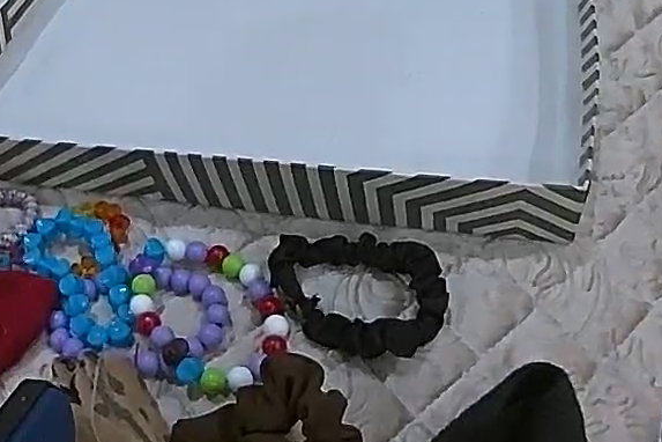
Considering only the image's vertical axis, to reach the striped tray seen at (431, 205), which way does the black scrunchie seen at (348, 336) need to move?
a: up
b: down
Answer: a
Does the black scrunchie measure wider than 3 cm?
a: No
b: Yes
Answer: b
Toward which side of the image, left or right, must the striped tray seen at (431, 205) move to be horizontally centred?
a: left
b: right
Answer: a
